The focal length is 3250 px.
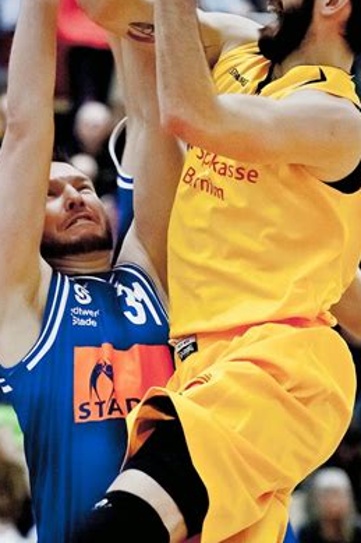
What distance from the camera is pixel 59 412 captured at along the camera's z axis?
745 cm

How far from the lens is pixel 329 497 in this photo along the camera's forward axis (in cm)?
1761

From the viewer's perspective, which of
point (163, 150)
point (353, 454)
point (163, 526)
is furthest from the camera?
point (353, 454)

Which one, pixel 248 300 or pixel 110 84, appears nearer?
pixel 248 300

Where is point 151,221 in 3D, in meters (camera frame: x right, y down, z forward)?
(-0.07, -0.12, 8.06)

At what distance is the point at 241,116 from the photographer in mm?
6974

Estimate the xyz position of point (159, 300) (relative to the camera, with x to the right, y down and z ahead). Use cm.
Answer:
(-5, 7, 795)

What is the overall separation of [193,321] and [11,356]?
1.46ft

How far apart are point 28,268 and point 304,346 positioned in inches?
26.9

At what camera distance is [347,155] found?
7305 millimetres

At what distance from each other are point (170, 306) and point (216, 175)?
0.37 metres

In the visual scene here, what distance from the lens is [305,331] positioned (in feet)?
24.0

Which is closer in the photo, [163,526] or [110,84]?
[163,526]

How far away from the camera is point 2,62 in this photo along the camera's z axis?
1916cm

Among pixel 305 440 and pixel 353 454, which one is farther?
pixel 353 454

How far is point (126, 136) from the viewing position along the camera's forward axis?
8665mm

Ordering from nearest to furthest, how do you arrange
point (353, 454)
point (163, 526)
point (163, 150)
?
point (163, 526)
point (163, 150)
point (353, 454)

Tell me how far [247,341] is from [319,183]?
0.41 metres

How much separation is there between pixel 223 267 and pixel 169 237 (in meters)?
0.35

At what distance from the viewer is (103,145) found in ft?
61.1

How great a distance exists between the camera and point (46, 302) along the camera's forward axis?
25.0 ft

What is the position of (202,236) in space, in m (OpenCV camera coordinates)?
(0.05, -0.08, 7.36)

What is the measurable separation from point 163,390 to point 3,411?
10.1m
